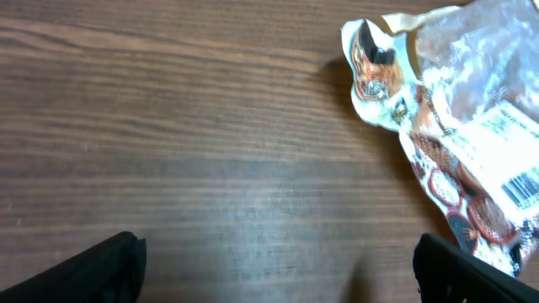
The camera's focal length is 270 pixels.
Measured sideways from the fingers, the position of the white barcode label at [522, 180] is 12 centimetres to the right.
Looking down the gripper's axis, the fingertips are behind the white barcode label at [522, 180] by 4 centimetres.
